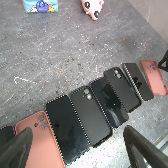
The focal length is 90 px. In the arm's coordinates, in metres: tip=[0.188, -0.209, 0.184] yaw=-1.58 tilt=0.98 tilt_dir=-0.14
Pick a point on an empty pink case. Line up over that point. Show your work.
Empty pink case: pixel (43, 145)
Spot straight below the gripper: (64, 134)
Offset right in the image ≈ -0.050 m
Offset up in the image ≈ -0.019 m
Image right, in the arm's axes = (cos(yaw), sin(yaw)) = (cos(-1.58), sin(-1.58)) = (-0.009, -1.000)
Image up, in the arm's axes = (-sin(yaw), cos(yaw)) = (1.000, -0.009)
Move = offset right * image right + offset up * image up = -0.050 * (-0.009, -1.000) + (-0.019) * (1.000, -0.009) = (-0.019, 0.050) m
Goal = tip + move = (0.188, -0.209) + (-0.019, 0.050) = (0.169, -0.159) m
Length of the move = sqrt((-0.019)^2 + 0.050^2) = 0.053 m
Lined up to begin with (within 0.02 m)? 0.053 >= 0.02, so no
